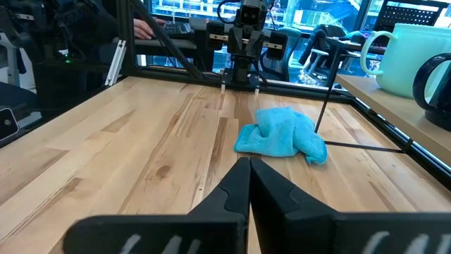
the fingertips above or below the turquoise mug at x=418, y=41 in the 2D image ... Below.
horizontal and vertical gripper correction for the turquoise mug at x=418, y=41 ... 22.8 cm to the right, 5.6 cm up.
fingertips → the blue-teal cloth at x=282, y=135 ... 32.3 cm.
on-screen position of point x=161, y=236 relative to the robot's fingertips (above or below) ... Below.
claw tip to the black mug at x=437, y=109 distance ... 23.8 cm.
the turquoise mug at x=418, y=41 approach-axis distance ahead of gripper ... 21.4 cm.
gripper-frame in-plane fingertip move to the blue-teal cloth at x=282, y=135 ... 8.4 cm to the right, 10.5 cm down.
